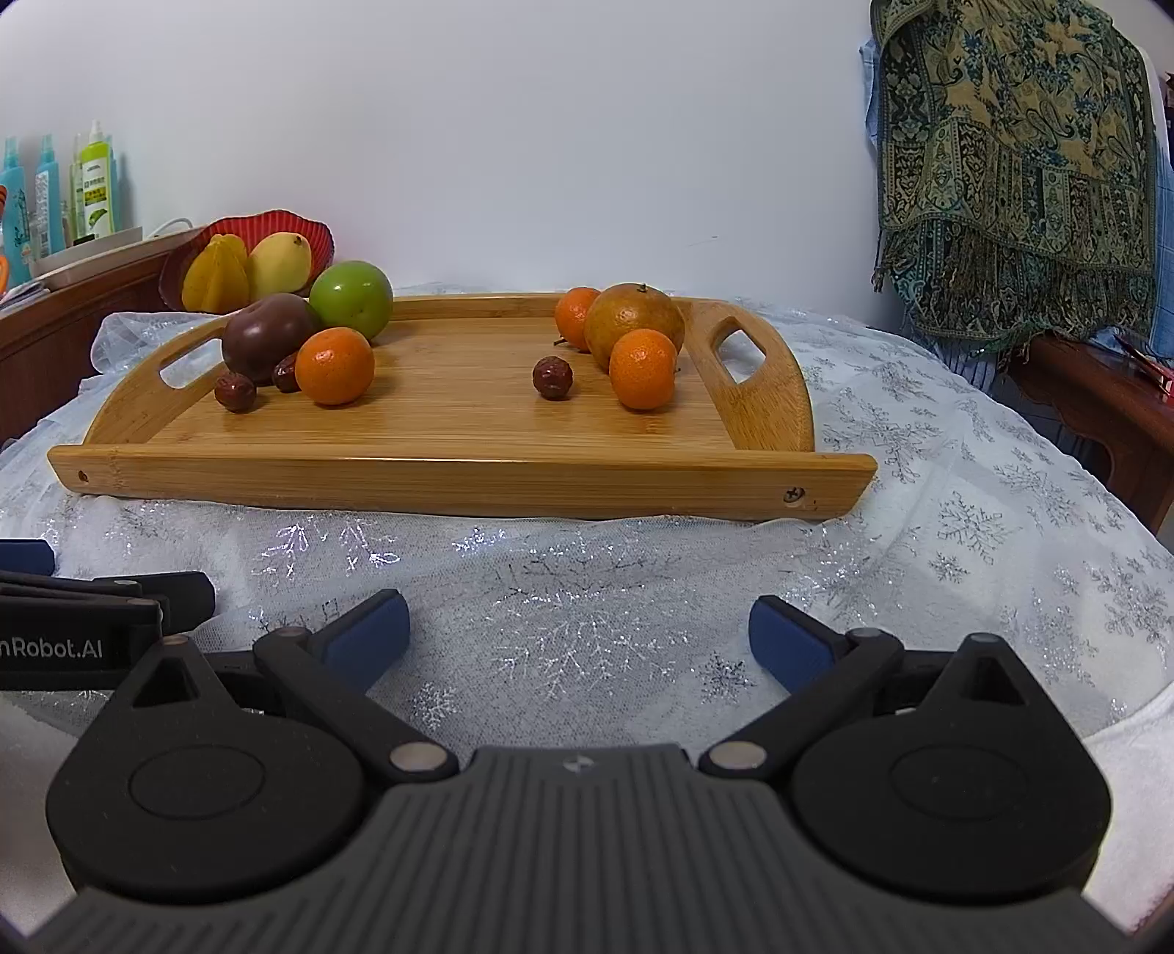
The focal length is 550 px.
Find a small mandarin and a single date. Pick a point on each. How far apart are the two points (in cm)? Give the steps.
Small mandarin: pixel (643, 368), depth ~ 23.6 cm
Single date: pixel (552, 376), depth ~ 25.5 cm
Gap across the image ~ 4.0 cm
Depth gap = 25.5 - 23.6 = 1.9 cm
Distance = sqrt(gap across the image**2 + depth gap**2) = sqrt(4.0**2 + 1.9**2) = 4.4 cm
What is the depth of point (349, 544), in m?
0.177
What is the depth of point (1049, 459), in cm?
26.5
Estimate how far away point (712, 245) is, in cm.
65.3
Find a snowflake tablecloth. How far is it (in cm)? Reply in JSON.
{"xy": [954, 529], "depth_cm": 19.0}
